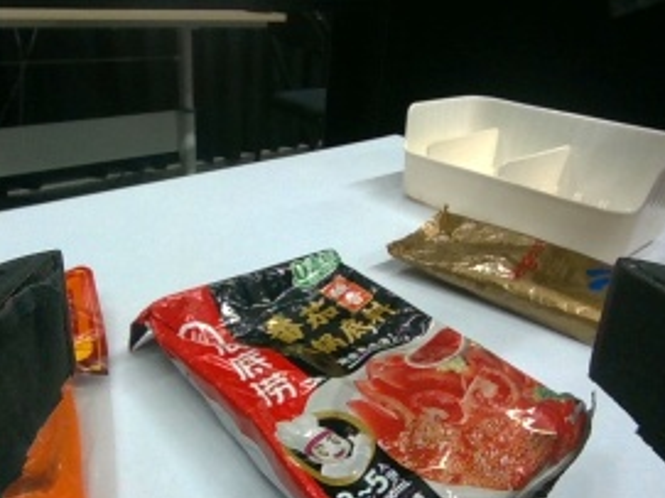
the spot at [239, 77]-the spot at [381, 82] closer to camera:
The spot at [381, 82]
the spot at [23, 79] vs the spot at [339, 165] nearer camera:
The spot at [339, 165]
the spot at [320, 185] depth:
582mm
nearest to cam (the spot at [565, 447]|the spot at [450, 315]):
The spot at [565, 447]
